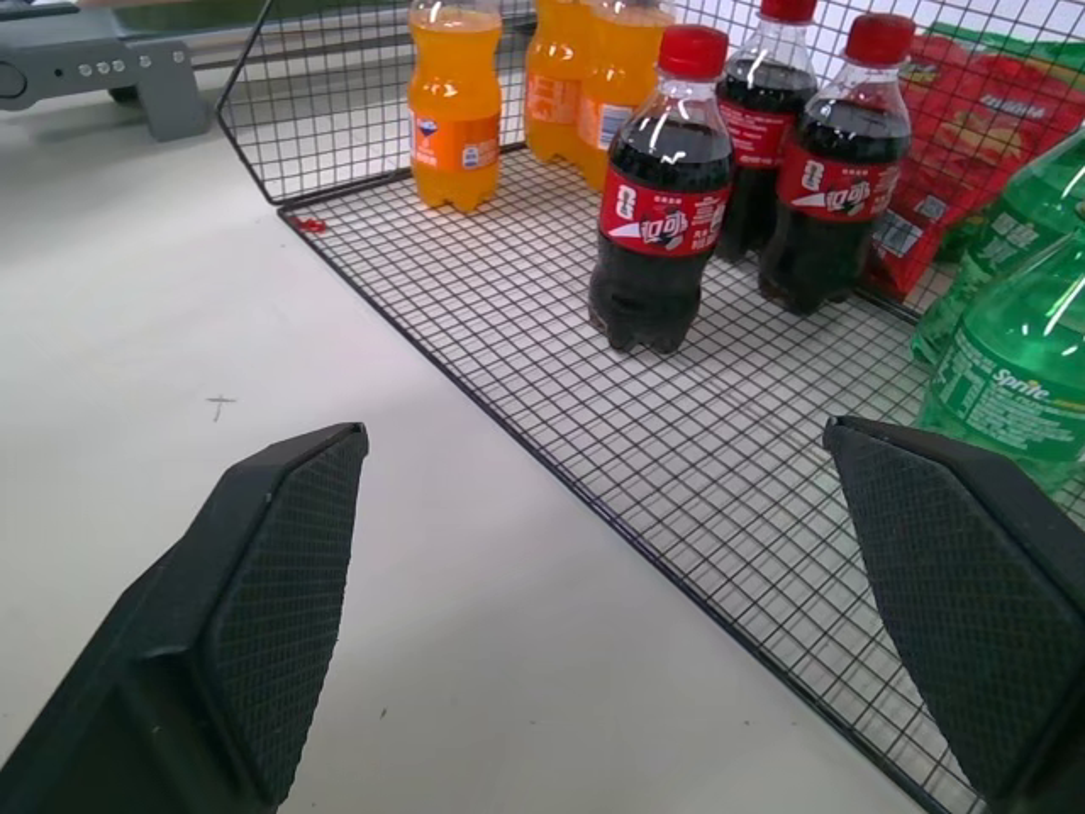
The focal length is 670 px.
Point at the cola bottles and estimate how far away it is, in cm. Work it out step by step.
Position in the image: (667, 189)
Opposite edges: (605, 180), (727, 197)
Size in pixels = sqrt((727 - 605)**2 + (197 - 180)**2) = 123 px
Actual size ~ 5.8 cm
Distance = focal length * actual size / size in pixels = 670 * 5.8 / 123 = 31.6 cm
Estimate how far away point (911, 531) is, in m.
0.081
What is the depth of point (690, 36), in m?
0.286
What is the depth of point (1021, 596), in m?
0.063
